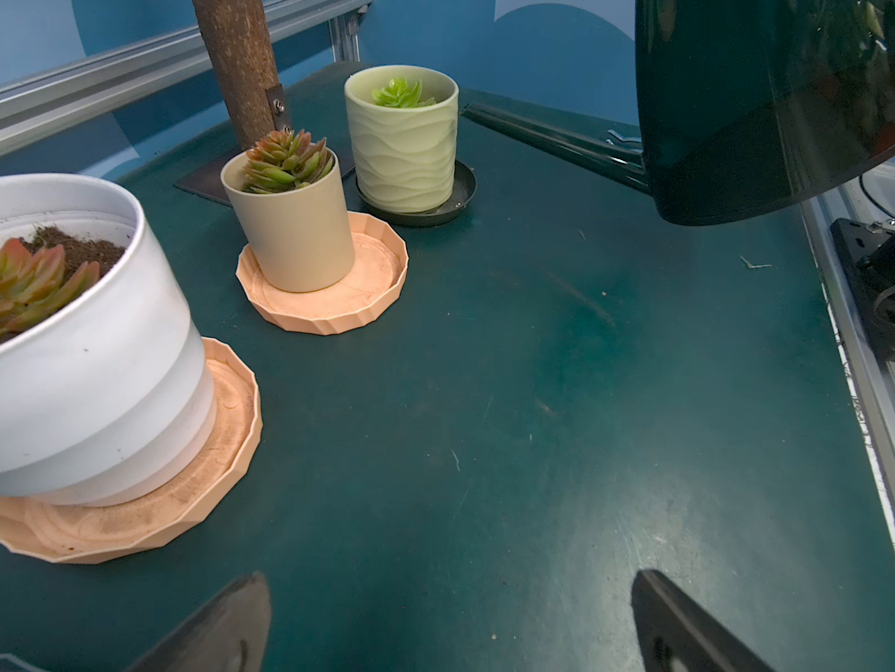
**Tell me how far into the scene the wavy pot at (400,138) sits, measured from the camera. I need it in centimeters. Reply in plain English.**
The camera sees the wavy pot at (400,138) at a depth of 33.1 cm.

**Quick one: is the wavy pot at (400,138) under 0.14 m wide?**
Yes.

